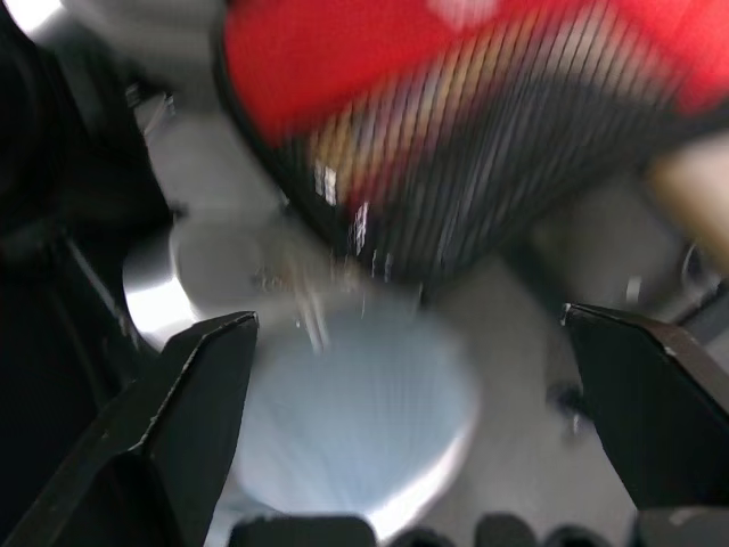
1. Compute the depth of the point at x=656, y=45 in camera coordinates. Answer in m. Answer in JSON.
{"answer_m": 0.183}
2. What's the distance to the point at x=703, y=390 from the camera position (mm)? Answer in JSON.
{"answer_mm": 67}
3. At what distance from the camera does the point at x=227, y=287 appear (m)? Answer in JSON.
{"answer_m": 0.276}
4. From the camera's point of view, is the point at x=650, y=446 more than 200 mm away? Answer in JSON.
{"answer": false}
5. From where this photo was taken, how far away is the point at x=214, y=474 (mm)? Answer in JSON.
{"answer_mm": 79}
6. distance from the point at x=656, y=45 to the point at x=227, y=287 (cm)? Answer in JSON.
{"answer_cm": 24.6}
